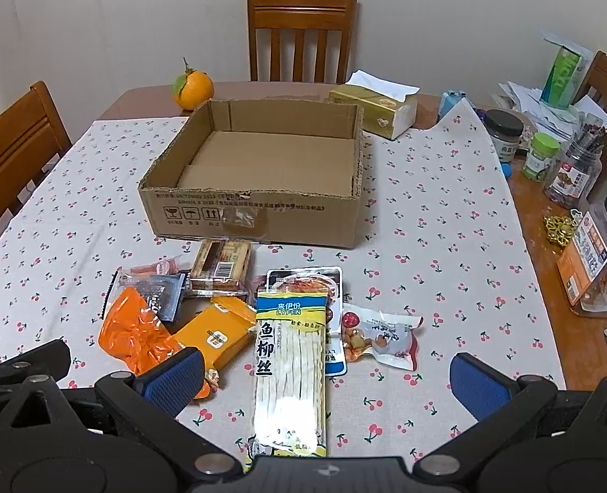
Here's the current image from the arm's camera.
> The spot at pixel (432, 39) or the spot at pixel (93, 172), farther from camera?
spot at pixel (432, 39)
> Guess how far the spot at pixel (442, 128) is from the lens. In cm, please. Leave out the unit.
63.2
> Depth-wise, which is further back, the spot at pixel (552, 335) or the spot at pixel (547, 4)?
spot at pixel (547, 4)
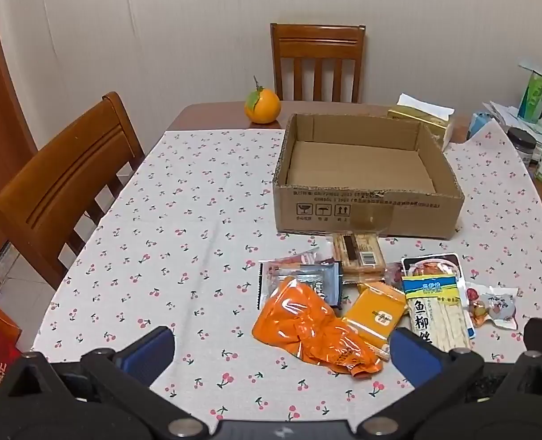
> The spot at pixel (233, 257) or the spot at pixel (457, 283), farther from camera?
spot at pixel (233, 257)
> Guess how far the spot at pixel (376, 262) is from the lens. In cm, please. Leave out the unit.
36.7
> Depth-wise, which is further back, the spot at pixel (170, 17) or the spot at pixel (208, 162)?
spot at pixel (170, 17)
